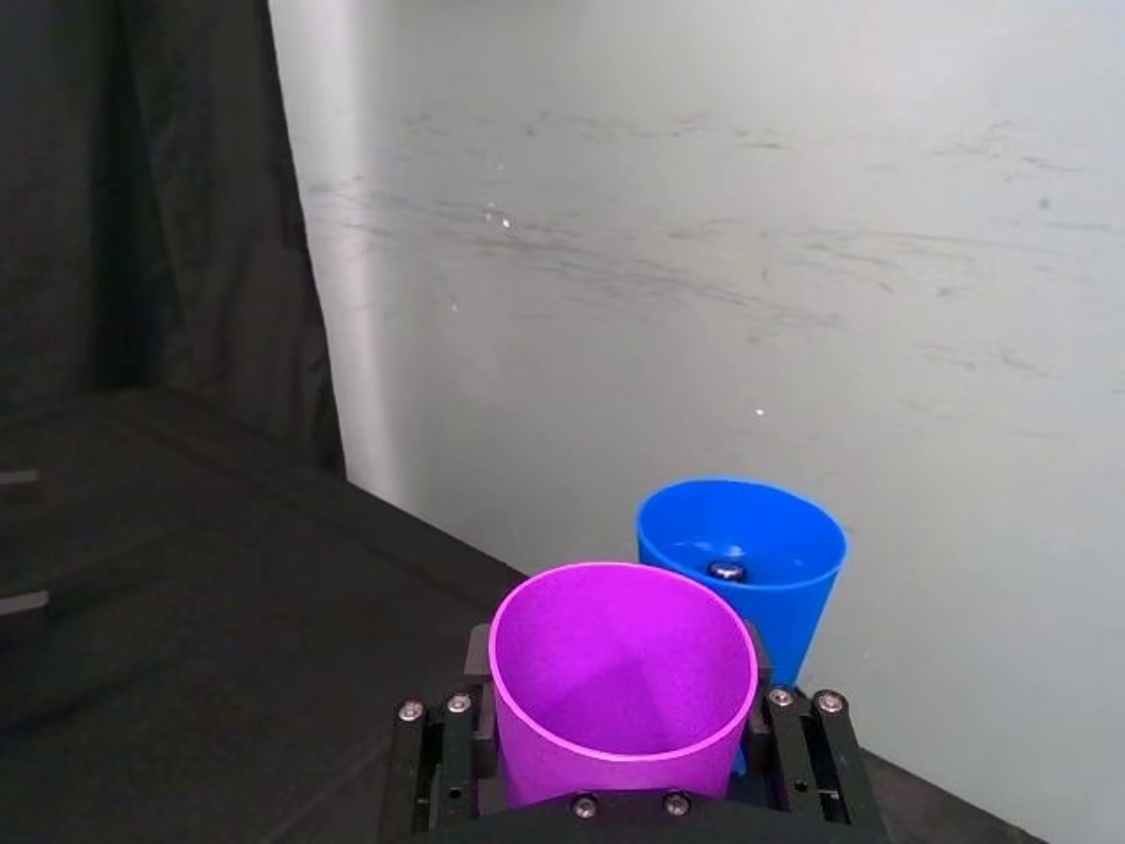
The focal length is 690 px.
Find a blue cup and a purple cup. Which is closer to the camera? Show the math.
Blue cup: at (709, 528), depth ≈ 24.3 cm
Purple cup: at (623, 663), depth ≈ 16.5 cm
Depths: 16.5 < 24.3
Closer: purple cup
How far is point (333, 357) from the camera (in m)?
1.00
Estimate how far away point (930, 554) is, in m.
0.60
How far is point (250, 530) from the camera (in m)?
0.52
